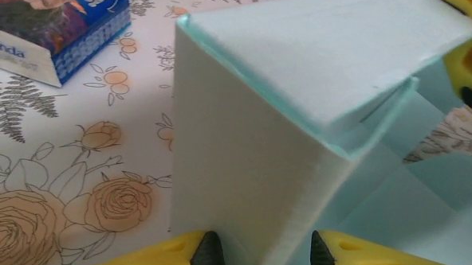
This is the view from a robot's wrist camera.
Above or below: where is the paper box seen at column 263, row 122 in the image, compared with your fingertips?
Above
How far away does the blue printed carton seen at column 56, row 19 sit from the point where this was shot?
160 millimetres
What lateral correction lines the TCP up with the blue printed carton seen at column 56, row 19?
Left: 107 millimetres
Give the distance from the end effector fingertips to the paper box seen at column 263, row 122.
52 millimetres
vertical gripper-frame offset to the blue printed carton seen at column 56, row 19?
Up: 54 millimetres
